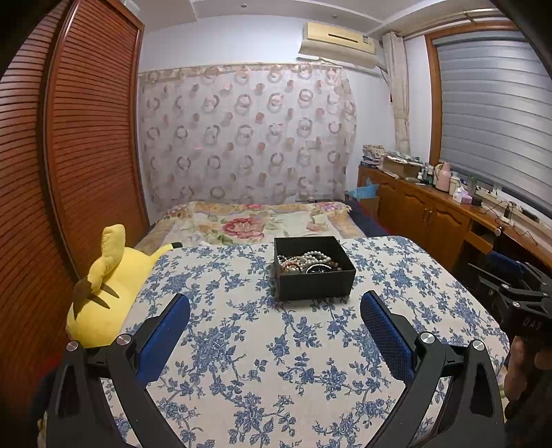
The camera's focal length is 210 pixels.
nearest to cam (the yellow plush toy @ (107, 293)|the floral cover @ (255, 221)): The yellow plush toy.
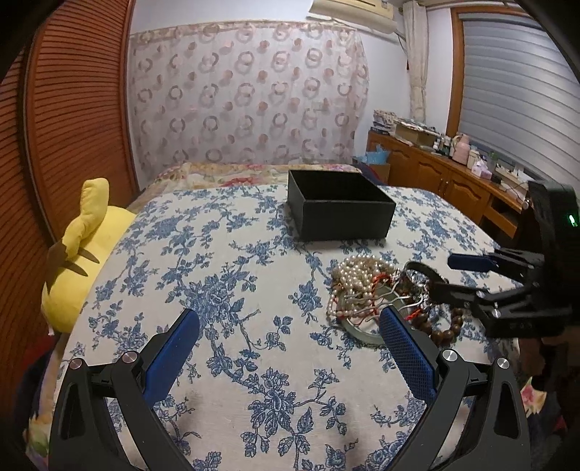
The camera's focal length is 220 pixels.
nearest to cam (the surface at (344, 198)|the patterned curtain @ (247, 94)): The surface at (344, 198).
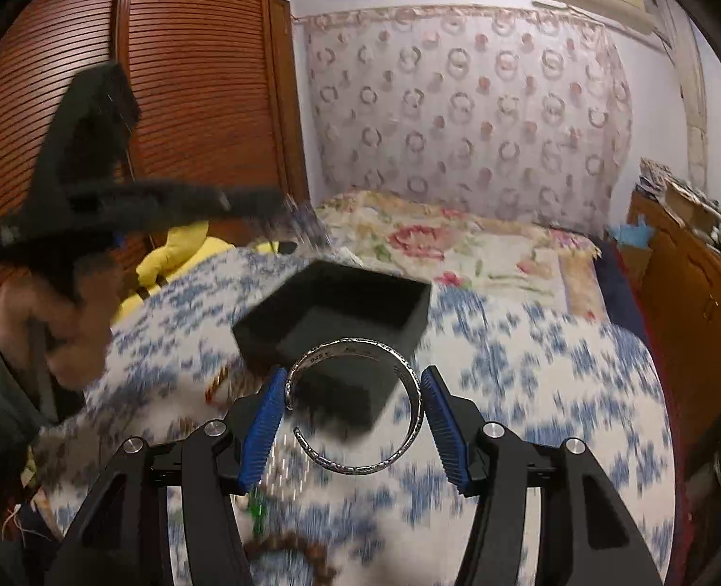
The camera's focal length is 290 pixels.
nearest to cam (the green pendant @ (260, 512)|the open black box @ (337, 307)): The green pendant.
